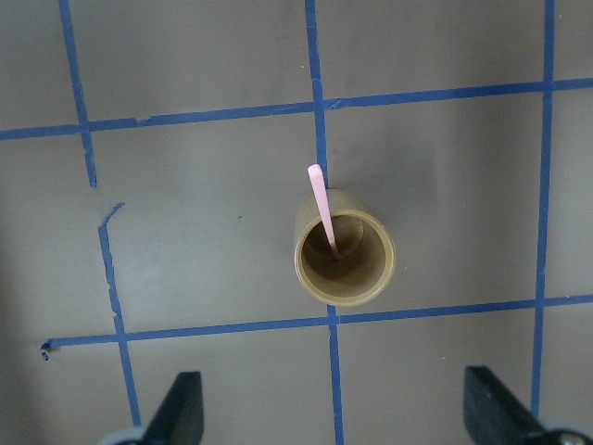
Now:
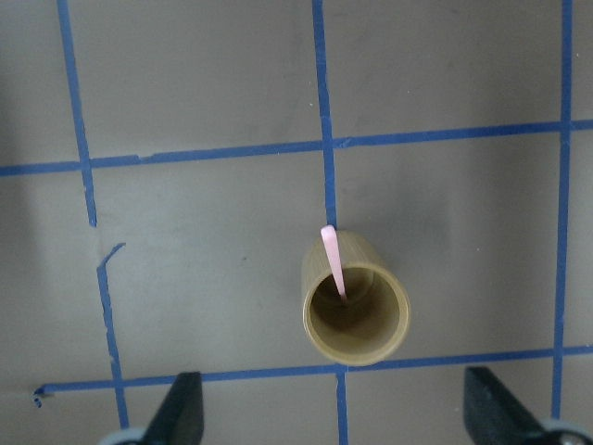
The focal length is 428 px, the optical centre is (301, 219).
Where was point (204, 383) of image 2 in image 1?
[203, 336]
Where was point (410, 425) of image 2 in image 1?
[399, 374]
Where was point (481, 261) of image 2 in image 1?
[466, 218]
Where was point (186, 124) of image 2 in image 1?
[182, 86]
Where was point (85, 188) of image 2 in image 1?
[85, 151]
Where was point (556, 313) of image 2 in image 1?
[537, 267]
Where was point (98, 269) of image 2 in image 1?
[99, 228]
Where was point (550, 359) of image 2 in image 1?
[532, 310]
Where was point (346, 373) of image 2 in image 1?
[339, 324]
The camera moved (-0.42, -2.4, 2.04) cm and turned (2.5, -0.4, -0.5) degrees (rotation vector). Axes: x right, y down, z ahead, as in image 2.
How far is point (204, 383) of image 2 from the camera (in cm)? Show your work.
Same point in image 1: (203, 336)
Lens distortion: small
With the camera's turn undone = (203, 336) rotated by (-2.5, 0.4, 0.5) degrees = (204, 355)
Shift in y = 355 − 383 = -28 px
Pixels from centre = 355 − 219 = 136 px
Depth = (focal length × move down − pixels from centre × move ahead) ÷ shift = (428 × (-2.4) − 136 × 2.04) ÷ (-28) = (-1027.2 − 277.44) ÷ (-28) = -1304.64 ÷ (-28) = 46.6 cm
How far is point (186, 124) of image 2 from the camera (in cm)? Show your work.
Same point in image 1: (182, 86)
Lens distortion: small
With the camera's turn undone = (182, 86) rotated by (-2.5, 0.4, 0.5) degrees = (188, 105)
Shift in y = 105 − 124 = -19 px
Pixels from centre = 105 − 219 = -114 px
Depth = (focal length × move down − pixels from centre × move ahead) ÷ shift = (428 × (-2.4) − (-114) × 2.04) ÷ (-19) = (-1027.2 − (-232.56)) ÷ (-19) = -794.64 ÷ (-19) = 41.8 cm
